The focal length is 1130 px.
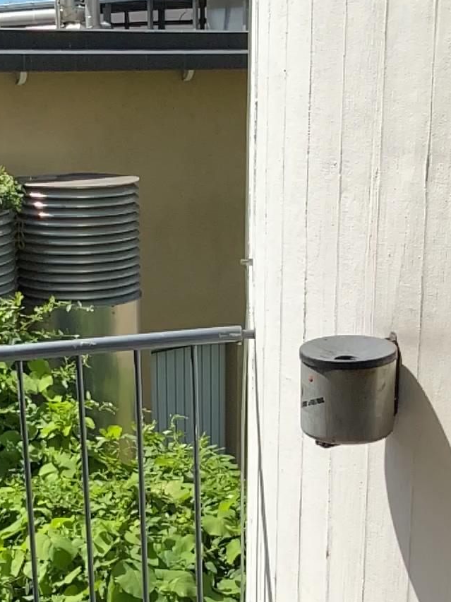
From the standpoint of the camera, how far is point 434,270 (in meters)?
1.73

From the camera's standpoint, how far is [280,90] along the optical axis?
2120mm

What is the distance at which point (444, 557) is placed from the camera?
1.78 m

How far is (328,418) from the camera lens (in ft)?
5.84

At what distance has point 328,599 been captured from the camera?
209 cm

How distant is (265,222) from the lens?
2.21 metres

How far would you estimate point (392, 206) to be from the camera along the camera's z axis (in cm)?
181
